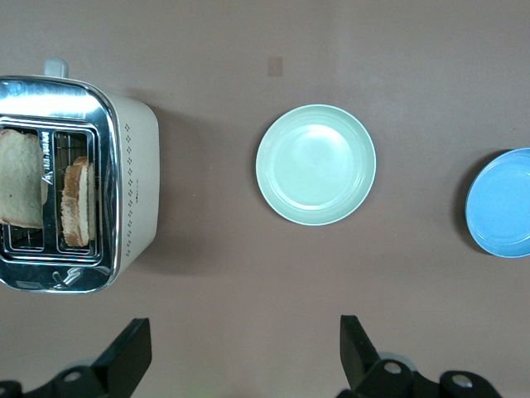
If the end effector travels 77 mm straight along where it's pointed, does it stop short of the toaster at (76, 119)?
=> yes
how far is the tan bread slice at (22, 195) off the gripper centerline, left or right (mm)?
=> 263 mm left
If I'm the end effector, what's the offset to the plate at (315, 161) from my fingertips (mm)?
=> 91 mm right, 98 mm up, 387 mm forward
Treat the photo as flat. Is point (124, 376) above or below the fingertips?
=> below
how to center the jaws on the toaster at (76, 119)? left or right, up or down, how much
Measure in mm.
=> 196 mm left, 135 mm up
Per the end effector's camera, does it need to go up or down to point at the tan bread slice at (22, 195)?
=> up
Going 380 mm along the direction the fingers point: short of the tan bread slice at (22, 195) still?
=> no
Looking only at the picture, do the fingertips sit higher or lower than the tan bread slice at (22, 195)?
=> lower
